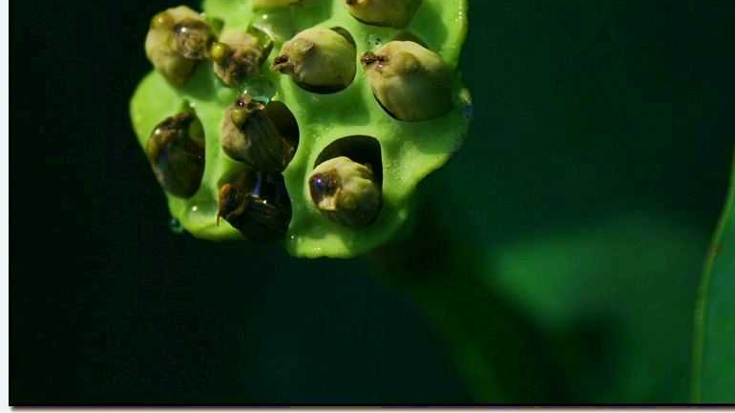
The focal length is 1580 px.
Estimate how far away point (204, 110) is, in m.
0.308
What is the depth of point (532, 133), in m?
0.439
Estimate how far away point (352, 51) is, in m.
0.294
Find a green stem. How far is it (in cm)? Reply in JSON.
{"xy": [470, 315], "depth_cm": 35.5}
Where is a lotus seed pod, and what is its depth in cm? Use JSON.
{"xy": [316, 93], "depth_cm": 29.4}
